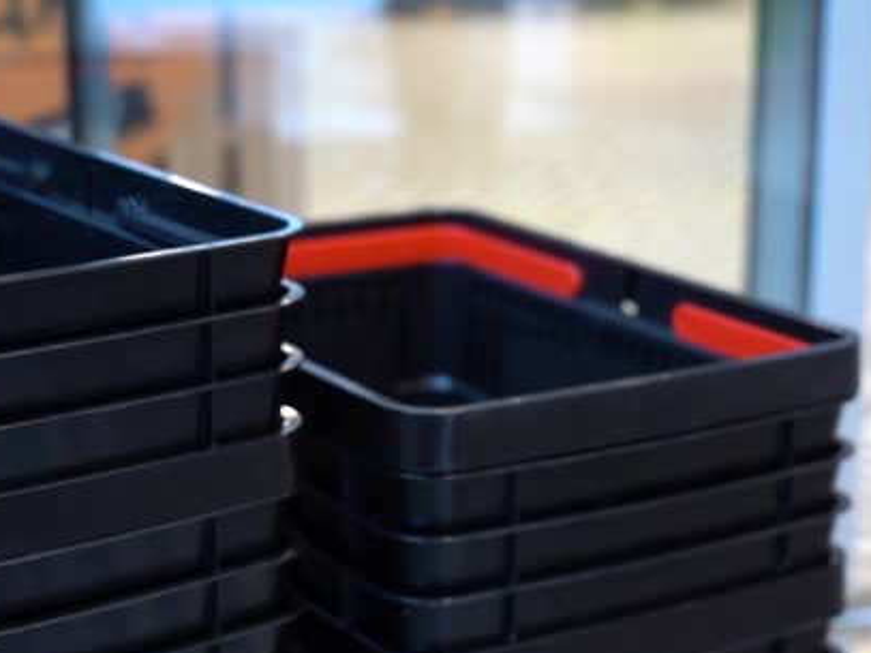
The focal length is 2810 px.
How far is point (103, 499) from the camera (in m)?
1.421
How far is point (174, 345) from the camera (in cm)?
143.1
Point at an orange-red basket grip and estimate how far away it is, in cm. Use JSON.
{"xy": [431, 253], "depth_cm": 197.8}
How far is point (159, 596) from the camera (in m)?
1.457
